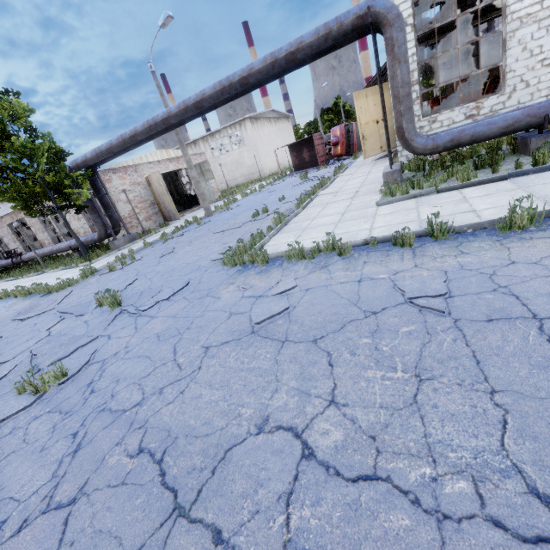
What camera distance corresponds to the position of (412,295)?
3.55 meters

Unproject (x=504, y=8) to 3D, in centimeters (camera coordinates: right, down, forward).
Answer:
(817, -952, 981)

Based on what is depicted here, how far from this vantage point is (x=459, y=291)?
3389 millimetres

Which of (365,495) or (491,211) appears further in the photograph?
(491,211)

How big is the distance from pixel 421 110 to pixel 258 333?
43.2ft

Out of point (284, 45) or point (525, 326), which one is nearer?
point (525, 326)

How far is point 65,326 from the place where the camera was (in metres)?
6.74

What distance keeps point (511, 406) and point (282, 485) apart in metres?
1.77

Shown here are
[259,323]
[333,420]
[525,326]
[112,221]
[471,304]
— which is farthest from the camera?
[112,221]

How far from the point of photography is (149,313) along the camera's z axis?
5.87 m

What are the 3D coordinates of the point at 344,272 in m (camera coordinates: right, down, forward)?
(1.21, -0.04, 4.82)

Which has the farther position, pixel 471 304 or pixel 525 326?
pixel 471 304

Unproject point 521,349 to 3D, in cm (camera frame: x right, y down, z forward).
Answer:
(216, 65, 241)

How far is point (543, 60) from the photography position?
993 cm

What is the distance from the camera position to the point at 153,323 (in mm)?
5324

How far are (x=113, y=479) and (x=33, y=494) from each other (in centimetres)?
85

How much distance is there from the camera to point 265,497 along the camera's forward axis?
196cm

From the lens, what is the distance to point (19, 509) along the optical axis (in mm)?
2484

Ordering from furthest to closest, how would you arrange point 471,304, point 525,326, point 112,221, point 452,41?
1. point 452,41
2. point 112,221
3. point 471,304
4. point 525,326

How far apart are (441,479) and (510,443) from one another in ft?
1.75

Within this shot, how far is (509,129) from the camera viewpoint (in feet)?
25.8

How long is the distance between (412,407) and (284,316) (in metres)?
2.16

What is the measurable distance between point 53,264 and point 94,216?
5511 mm
